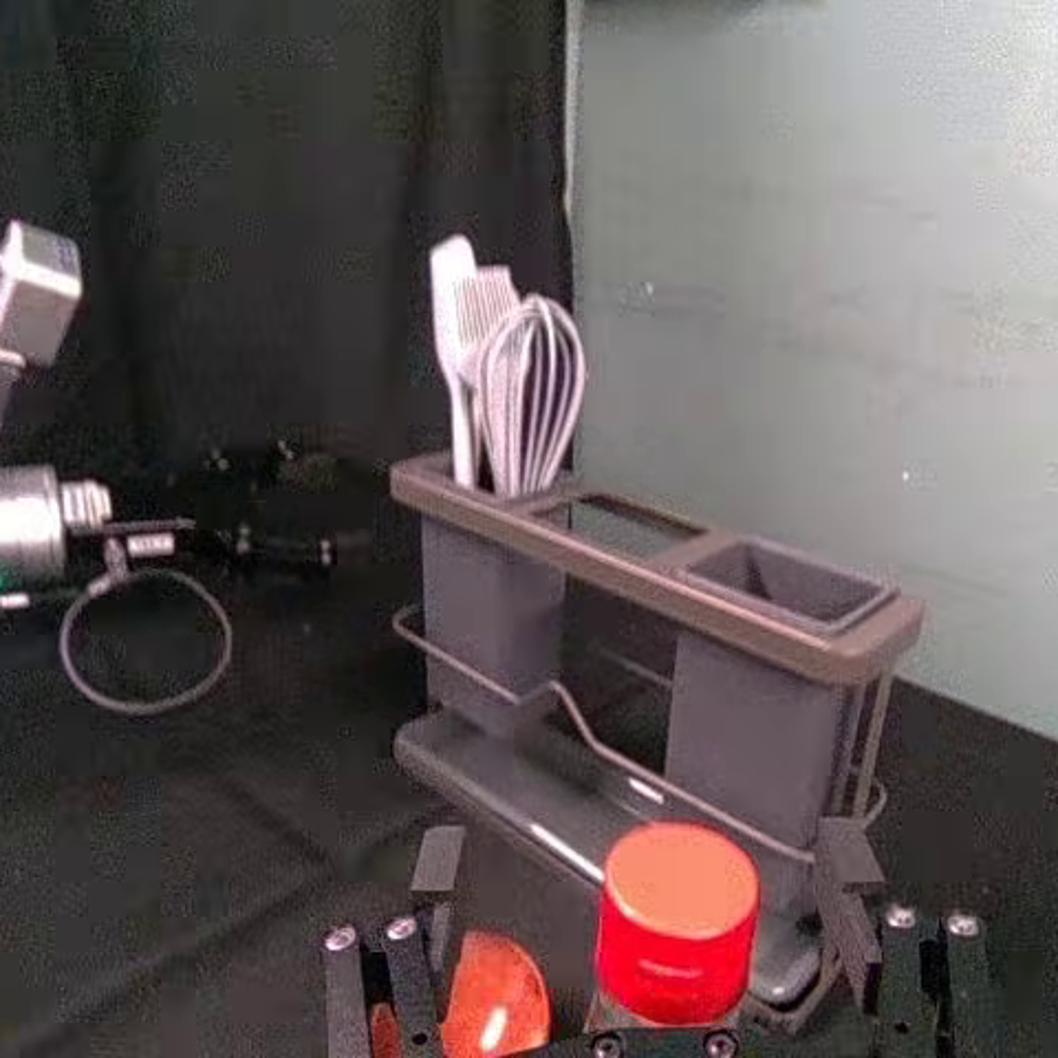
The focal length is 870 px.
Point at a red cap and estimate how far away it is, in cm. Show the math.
Pixel: (679, 887)
Endpoints: (602, 917), (751, 932)
Apparent span = sqrt((751 - 602)**2 + (932 - 917)**2) = 150 px
Actual span ~ 2.6 cm
Depth = focal length * actual span / apparent span = 870 * 2.6 / 150 = 15.1 cm
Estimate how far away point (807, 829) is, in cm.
30.8
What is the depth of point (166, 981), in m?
0.329
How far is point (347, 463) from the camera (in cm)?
90.2
